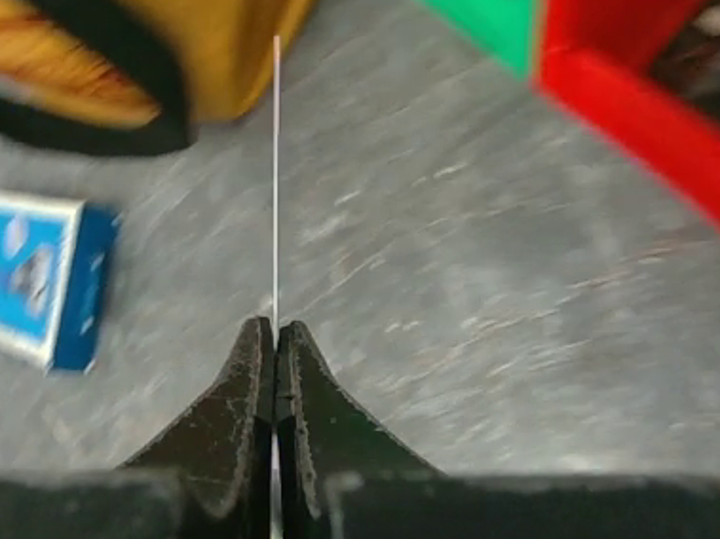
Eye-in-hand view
depth to the spot at pixel (10,92) (cm) ... 39.1
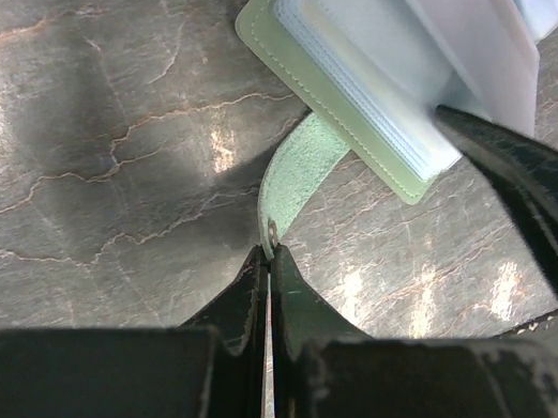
depth to the spot at pixel (352,166) (cm) ... 16.1
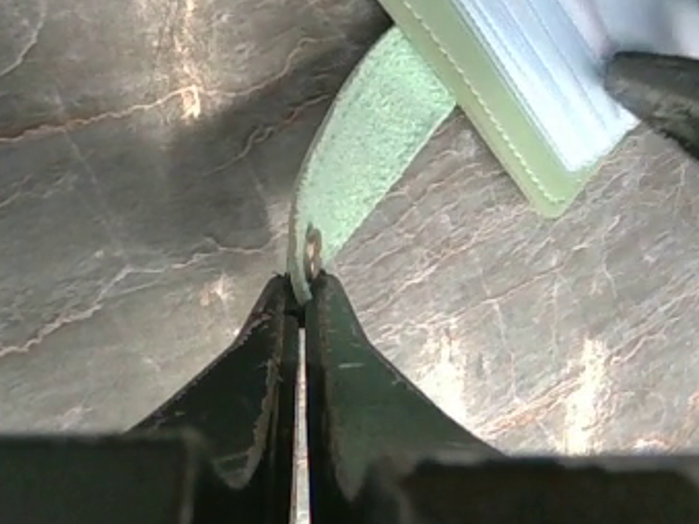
depth to the spot at pixel (526,102) (cm) ... 16.6
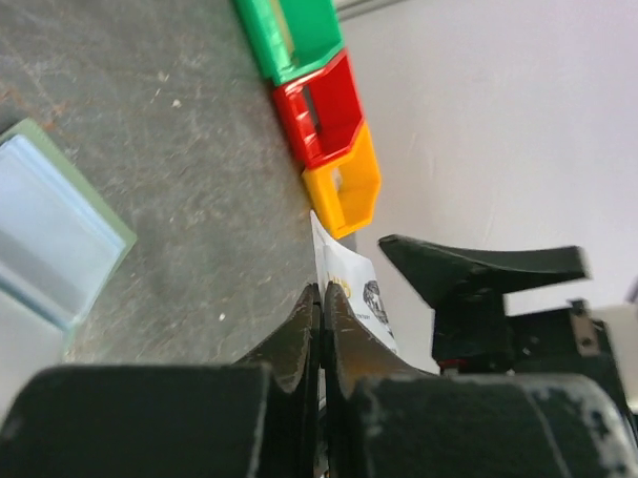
depth to the spot at pixel (429,105) (cm) ... 82.7
